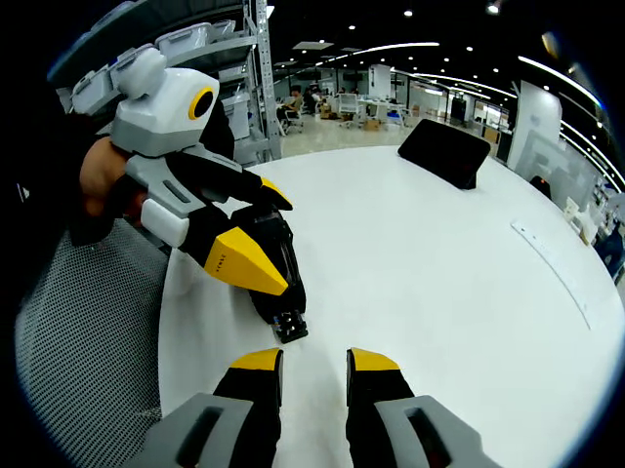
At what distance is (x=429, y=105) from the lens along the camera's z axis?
12.809 ft

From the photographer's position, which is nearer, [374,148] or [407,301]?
[407,301]

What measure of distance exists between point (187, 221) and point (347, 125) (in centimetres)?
396.2

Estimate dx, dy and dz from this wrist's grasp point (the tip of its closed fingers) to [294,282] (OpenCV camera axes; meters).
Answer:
(-0.020, -0.034, 0.037)

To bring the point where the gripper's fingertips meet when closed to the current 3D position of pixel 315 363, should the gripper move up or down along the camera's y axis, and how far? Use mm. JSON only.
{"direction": "down", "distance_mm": 34}

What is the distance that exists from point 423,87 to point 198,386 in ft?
20.684

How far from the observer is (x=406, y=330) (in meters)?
0.164

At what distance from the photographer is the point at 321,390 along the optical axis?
0.133m

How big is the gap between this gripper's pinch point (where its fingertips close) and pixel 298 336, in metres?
0.046

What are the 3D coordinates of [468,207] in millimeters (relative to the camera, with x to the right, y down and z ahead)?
(294, -76, 310)

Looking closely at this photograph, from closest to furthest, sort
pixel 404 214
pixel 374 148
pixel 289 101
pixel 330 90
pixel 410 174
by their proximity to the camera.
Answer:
pixel 404 214 → pixel 410 174 → pixel 374 148 → pixel 289 101 → pixel 330 90

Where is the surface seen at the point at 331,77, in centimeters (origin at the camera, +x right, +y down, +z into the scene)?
(42.3, -416.2, 380.4)

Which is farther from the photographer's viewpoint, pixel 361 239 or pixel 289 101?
pixel 289 101

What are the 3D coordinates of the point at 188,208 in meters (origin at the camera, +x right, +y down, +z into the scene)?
(-0.067, -0.021, 0.096)

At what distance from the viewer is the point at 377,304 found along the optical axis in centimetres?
18.8

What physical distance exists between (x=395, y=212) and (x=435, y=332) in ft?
0.640

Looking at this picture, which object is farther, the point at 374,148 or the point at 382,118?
the point at 382,118

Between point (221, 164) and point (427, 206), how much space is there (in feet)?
1.027

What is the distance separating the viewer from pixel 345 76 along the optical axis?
12.500 ft

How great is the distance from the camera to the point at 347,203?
320mm

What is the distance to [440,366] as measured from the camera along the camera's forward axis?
5.23 inches

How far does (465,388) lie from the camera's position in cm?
11.1

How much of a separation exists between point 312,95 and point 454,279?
4491 millimetres

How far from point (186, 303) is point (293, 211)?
0.202 metres

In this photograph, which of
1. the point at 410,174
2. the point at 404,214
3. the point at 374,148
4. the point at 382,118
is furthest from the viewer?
the point at 382,118

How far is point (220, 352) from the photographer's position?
15.9cm

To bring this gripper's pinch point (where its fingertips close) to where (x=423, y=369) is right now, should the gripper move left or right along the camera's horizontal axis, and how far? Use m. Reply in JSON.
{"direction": "right", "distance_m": 0.088}
